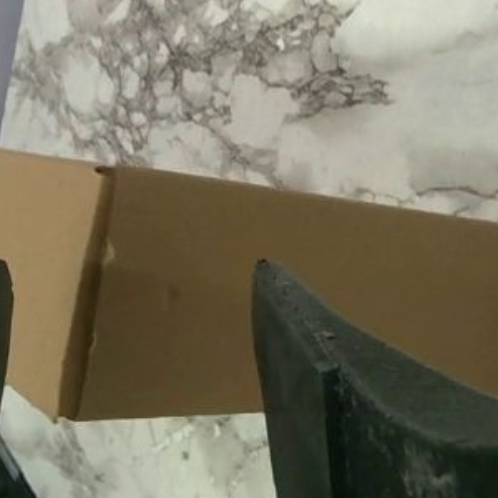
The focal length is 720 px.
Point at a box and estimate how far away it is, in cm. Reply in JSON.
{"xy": [133, 244], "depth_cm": 17.0}
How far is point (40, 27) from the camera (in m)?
0.736
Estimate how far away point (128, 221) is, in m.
0.169
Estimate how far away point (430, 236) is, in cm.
22.1
